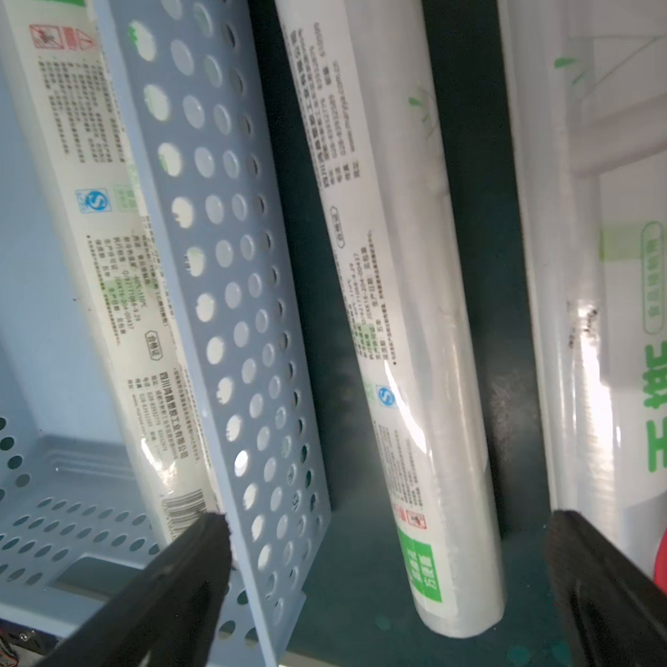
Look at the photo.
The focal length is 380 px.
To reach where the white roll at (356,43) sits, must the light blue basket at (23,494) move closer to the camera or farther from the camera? Closer.
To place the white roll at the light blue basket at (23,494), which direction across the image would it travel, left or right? Left.
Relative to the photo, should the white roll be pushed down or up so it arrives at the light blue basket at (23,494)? Down.
